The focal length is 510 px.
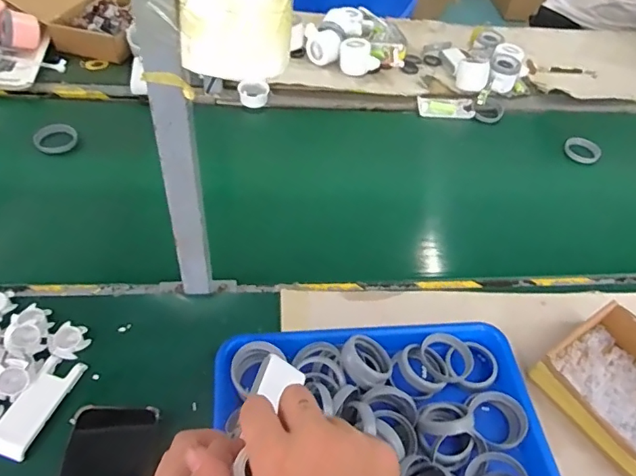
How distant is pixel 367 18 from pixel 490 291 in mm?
717

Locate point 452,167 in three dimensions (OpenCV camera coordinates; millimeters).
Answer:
(265, -139, 989)

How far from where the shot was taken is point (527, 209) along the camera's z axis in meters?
0.964

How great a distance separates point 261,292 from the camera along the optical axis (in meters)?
0.641

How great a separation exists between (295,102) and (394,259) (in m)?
0.373

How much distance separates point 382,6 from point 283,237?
6.048ft

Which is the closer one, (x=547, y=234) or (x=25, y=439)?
(x=25, y=439)

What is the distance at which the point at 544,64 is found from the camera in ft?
3.695

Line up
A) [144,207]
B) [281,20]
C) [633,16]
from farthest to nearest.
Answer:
[633,16] > [144,207] > [281,20]

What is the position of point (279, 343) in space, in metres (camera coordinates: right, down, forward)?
(-0.042, 0.119, 0.569)

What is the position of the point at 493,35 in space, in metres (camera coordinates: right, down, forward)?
(0.380, -0.437, 1.090)

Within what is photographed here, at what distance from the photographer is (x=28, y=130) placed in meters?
0.834

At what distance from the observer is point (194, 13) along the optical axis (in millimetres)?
352

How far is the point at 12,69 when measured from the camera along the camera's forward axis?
0.923 m

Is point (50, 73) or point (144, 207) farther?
point (50, 73)

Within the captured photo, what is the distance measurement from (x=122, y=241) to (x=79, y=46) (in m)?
0.473

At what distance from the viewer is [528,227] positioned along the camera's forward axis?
0.967 metres

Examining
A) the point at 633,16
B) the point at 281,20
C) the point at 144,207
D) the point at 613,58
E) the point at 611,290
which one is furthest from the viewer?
the point at 633,16

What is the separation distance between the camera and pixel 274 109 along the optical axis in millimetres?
949

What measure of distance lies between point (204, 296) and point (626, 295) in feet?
1.870

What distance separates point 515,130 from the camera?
0.967 metres
